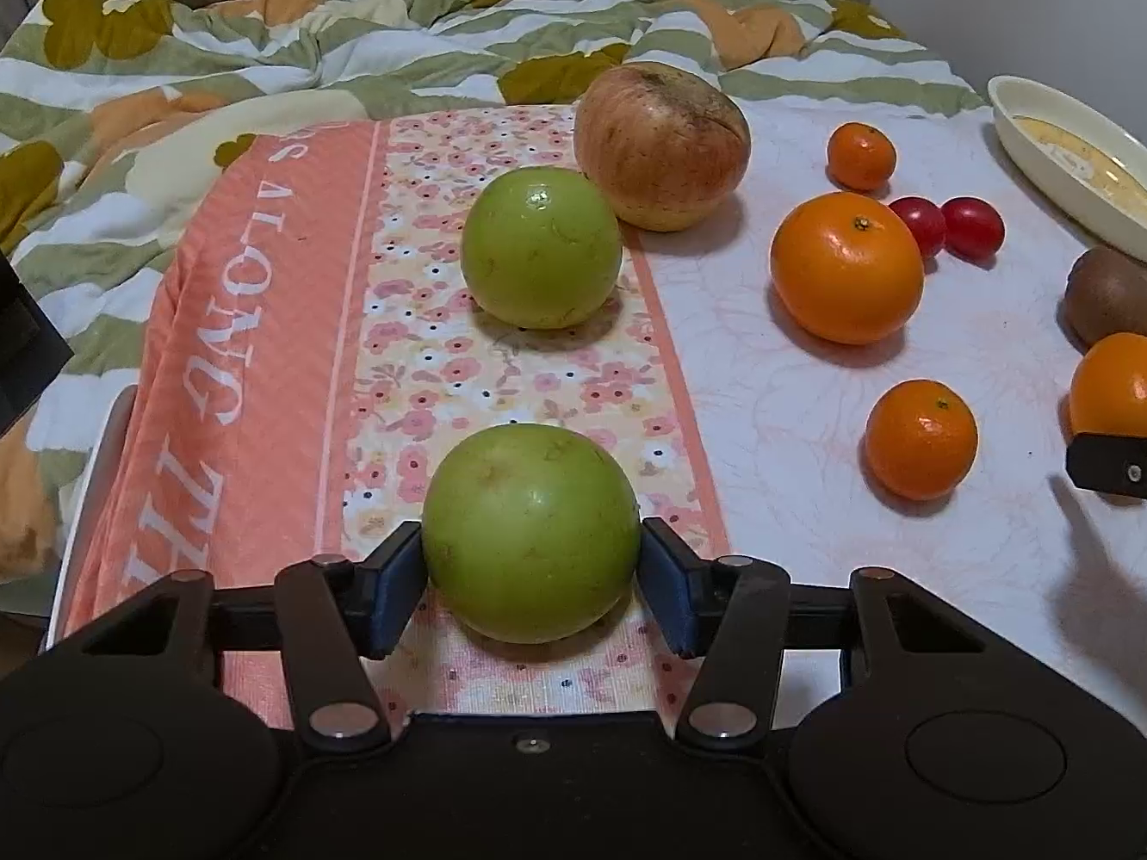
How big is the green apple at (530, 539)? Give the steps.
Physical span ≈ 4.8 cm
Edges: (530, 423), (530, 643)
Apparent span = 643 - 423 = 220 px
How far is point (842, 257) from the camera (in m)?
0.194
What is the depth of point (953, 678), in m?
0.061
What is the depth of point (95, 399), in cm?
45.8
